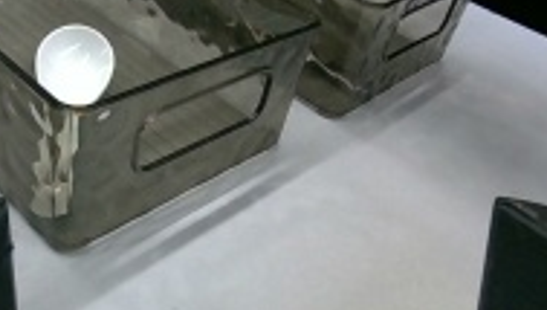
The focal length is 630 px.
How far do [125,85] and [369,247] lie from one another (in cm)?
16.7

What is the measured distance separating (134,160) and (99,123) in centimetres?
3.5

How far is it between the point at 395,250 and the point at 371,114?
4.72 inches

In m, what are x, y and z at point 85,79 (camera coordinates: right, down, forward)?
(-0.102, -0.041, 0.334)

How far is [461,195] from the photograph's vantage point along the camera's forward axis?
36.3cm

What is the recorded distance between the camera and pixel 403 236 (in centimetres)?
32.3

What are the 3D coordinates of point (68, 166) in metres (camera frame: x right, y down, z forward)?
(-0.077, 0.004, 0.229)

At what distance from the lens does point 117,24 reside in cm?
41.8

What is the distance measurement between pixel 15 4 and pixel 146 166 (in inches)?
8.45

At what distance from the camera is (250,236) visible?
0.970 feet

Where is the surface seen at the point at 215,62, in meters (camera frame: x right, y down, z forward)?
(-0.024, -0.038, 0.260)

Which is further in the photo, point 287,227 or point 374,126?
point 374,126

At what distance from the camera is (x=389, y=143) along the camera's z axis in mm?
388

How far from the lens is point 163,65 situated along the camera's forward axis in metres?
0.39

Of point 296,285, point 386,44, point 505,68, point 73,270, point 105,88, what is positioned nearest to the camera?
point 73,270

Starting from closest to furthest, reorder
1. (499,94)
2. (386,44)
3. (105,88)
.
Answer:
1. (105,88)
2. (386,44)
3. (499,94)

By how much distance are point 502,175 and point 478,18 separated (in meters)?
0.23

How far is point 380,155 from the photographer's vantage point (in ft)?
1.23

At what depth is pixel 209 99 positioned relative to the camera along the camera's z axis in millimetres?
369

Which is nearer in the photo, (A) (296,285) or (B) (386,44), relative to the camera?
(A) (296,285)

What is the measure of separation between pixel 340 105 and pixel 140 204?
15.5 cm

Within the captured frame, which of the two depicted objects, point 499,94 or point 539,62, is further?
point 539,62

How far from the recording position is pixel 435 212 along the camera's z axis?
0.34 m
